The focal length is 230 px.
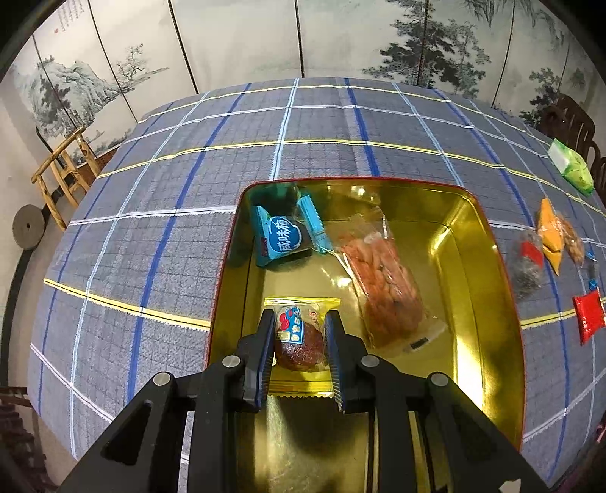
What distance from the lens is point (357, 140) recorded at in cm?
25.1

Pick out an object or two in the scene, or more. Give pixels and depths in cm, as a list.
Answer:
- brown cake [299,343]: 10.3 cm
- blue packet [282,239]: 15.7 cm
- gold tin [489,273]: 12.3 cm

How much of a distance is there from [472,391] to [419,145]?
0.897ft

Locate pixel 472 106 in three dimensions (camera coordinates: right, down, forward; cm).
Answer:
(38.8, -34.2, 33.5)

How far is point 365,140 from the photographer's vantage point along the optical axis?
0.251 metres

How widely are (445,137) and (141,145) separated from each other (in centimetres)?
50.6

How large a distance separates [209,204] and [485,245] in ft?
0.797

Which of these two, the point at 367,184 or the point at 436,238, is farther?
the point at 436,238

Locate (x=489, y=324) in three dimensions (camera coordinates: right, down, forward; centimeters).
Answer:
(13.1, 4.6, 11.8)

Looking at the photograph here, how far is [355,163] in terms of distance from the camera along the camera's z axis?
229 mm

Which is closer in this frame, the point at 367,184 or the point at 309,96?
the point at 367,184

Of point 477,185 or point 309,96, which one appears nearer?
point 477,185

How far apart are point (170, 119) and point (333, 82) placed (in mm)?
338

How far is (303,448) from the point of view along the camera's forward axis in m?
0.112

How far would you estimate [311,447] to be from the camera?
0.112 meters

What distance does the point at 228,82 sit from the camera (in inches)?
30.68

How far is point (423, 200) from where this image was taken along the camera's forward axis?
0.159 meters

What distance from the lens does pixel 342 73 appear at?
0.732 m
